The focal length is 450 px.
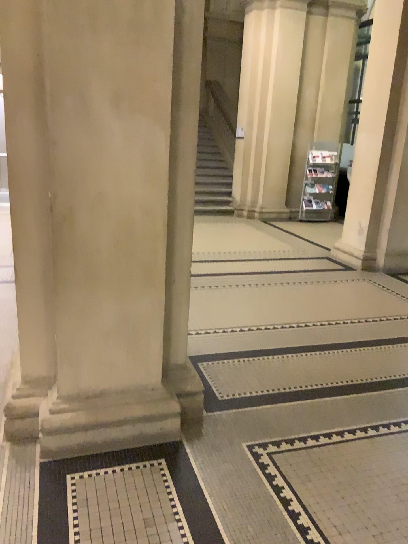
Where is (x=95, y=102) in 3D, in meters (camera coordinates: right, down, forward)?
(-0.47, -0.72, 1.97)

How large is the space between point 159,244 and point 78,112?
700 millimetres

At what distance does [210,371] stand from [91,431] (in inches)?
43.0

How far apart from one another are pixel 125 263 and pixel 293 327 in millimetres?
2261

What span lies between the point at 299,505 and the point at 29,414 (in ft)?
4.66

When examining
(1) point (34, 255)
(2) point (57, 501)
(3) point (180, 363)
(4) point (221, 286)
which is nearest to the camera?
(2) point (57, 501)

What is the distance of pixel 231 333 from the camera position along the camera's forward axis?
385 centimetres

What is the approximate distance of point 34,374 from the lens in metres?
2.40

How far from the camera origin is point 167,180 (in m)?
2.31

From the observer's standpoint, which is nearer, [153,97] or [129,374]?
[153,97]

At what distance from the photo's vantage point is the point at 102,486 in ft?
6.84

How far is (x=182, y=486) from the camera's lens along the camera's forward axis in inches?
83.3

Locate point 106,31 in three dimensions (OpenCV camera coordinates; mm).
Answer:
(-405, -978, 1888)

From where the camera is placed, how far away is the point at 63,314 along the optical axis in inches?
86.6

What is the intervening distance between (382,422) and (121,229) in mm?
1913

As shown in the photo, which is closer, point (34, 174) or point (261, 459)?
point (34, 174)

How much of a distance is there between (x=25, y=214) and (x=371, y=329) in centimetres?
315

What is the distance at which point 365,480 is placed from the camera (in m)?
2.23

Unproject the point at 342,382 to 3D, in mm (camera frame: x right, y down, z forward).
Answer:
(968, 811, 3146)

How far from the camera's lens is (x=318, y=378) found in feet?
10.5

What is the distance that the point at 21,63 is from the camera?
6.51 ft

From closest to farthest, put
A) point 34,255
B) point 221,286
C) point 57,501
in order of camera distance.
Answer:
point 57,501
point 34,255
point 221,286

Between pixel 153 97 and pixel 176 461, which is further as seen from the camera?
pixel 176 461
